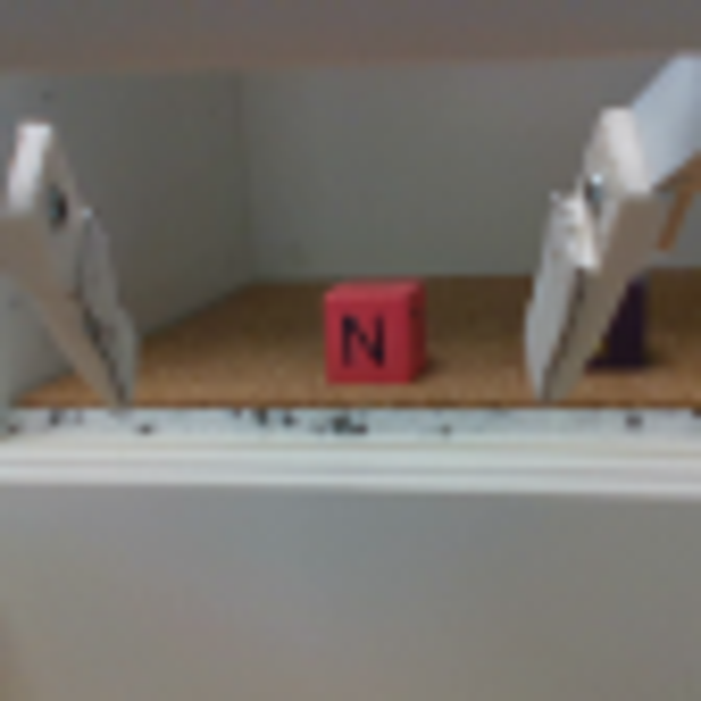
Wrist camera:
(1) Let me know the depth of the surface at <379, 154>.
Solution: about 596 millimeters
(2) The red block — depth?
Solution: about 343 millimeters
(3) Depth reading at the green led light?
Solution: not in this picture
